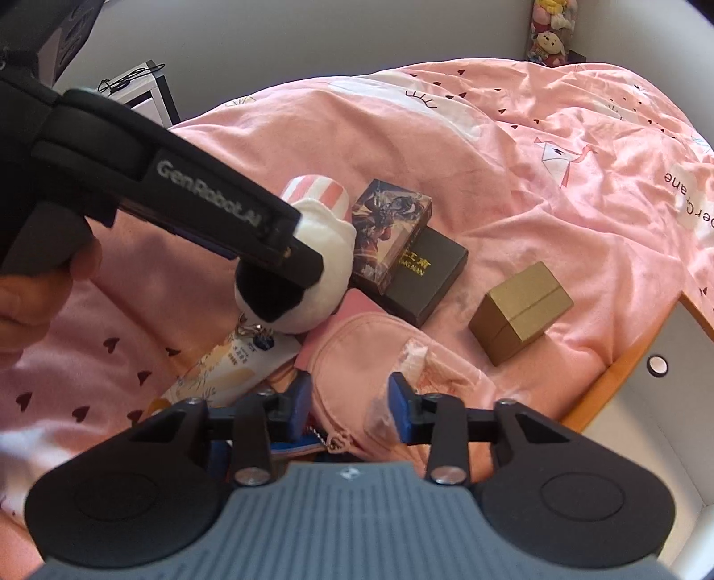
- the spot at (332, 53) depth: 1140 millimetres
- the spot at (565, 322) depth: 252 millimetres
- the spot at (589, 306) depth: 244 millimetres
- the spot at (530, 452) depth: 58 millimetres
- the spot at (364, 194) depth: 276 millimetres
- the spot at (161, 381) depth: 222 millimetres
